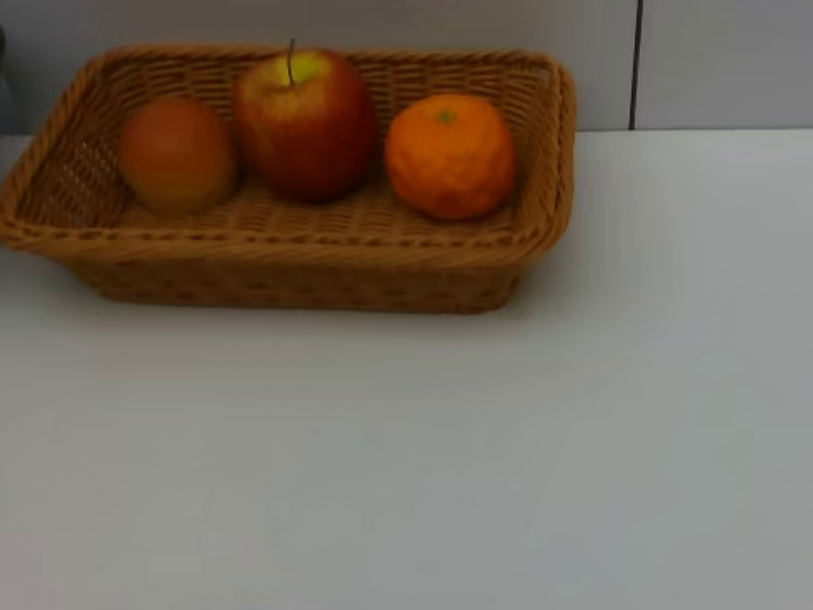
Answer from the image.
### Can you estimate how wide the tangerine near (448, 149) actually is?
Roughly 7.4 cm.

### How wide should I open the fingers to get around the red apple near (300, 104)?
Roughly 8.0 cm.

